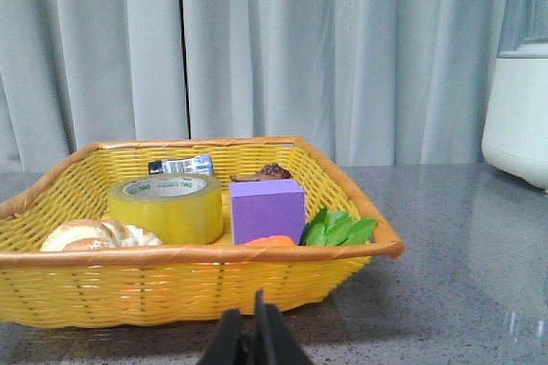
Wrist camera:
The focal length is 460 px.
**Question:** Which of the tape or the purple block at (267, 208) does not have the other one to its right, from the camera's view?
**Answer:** The purple block.

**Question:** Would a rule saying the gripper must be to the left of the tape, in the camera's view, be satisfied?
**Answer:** No.

